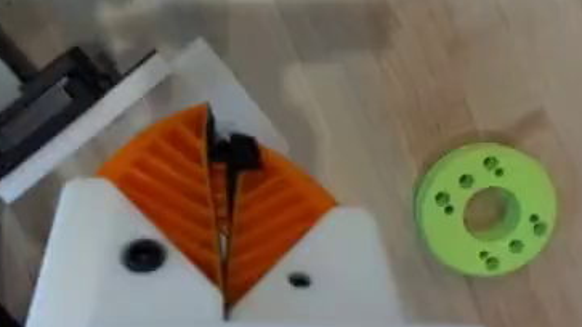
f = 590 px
1. camera to the surface at <289, 95> distance pls
Give it in m.
0.391
2. The surface at <39, 32> and the surface at <460, 311>: which one is nearer to the camera?
surface at <39, 32>
3. What's the distance to the surface at <361, 157> from the camera position? Give it in m.
0.408
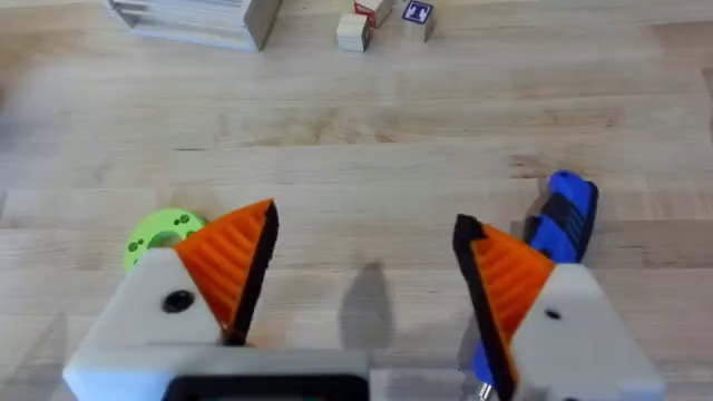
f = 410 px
4. camera to the surface at <216, 98> distance pls
Give it in m.
0.484
5. The blue screwdriver at <563, 217> and the surface at <631, 59>: which one is nearer to the camera?
blue screwdriver at <563, 217>
6. What's the distance to the surface at <354, 191> from the camera position? Give it in m.
0.427
